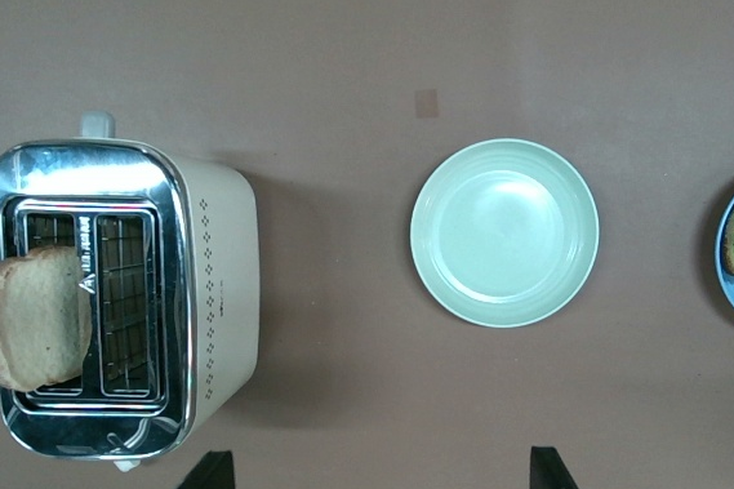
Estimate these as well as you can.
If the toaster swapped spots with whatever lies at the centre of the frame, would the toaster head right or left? right
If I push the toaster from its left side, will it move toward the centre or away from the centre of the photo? toward the centre
